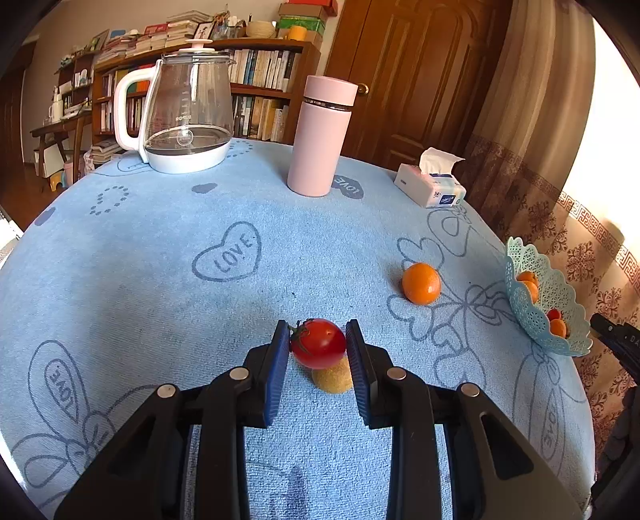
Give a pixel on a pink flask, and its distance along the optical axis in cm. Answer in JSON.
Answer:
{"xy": [322, 136], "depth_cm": 27.5}

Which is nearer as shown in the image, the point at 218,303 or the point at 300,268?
the point at 218,303

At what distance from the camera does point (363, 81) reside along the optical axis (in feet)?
3.189

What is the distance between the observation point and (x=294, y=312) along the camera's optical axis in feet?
0.611

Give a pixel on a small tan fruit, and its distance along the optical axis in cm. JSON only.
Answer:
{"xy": [333, 380], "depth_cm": 13.2}

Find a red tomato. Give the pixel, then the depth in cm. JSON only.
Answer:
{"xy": [318, 343], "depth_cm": 11.6}

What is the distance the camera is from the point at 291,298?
19.5 cm

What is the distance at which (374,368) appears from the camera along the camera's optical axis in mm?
84

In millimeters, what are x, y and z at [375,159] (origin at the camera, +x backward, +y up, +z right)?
(-1219, 564, 315)

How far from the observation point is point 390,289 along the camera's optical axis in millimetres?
229

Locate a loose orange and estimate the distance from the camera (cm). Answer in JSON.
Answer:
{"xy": [421, 283], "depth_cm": 20.9}

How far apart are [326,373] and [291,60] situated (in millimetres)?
1213

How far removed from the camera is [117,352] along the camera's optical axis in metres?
0.117

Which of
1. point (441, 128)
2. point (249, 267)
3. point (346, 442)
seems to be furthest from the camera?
point (441, 128)

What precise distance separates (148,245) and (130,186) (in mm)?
134

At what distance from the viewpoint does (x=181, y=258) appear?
7.58 inches

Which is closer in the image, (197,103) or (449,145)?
(197,103)

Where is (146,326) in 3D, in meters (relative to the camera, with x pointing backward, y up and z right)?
(-0.140, -0.044, -0.121)

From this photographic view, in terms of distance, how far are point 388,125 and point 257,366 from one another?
4.323 ft

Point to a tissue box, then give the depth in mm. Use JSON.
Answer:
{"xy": [432, 184], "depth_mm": 377}

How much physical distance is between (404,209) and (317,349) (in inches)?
12.23

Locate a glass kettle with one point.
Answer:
(186, 116)

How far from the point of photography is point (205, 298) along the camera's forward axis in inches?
6.77
